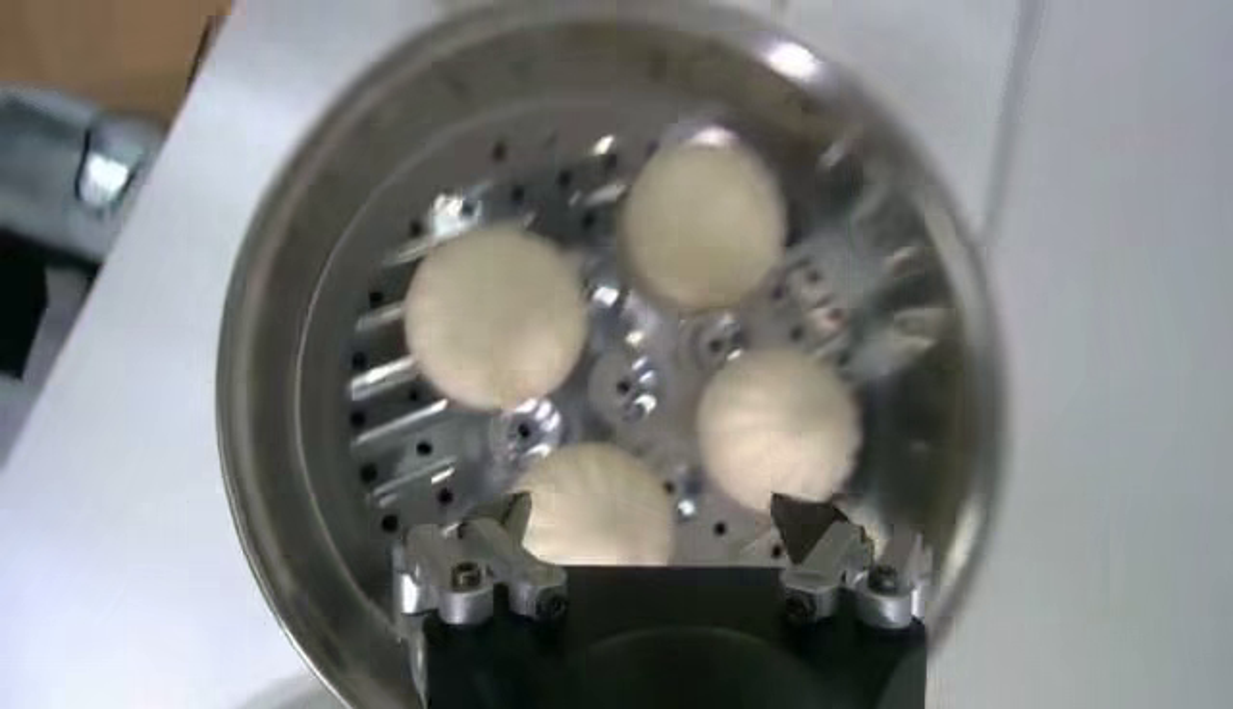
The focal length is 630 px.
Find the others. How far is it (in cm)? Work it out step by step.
Position in the image: (494, 315)
Opposite edges: (411, 352), (581, 284)
Apparent span = √((581 − 411)² + (352 − 284)²) = 183 px
Actual span ≈ 7.4 cm
Distance = focal length × actual span / apparent span = 630 × 7.4 / 183 = 25.5 cm
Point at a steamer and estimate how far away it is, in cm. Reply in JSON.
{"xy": [270, 388], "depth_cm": 22.8}
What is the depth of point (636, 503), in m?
0.272
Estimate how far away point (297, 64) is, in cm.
42.5
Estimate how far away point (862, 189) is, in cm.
29.1
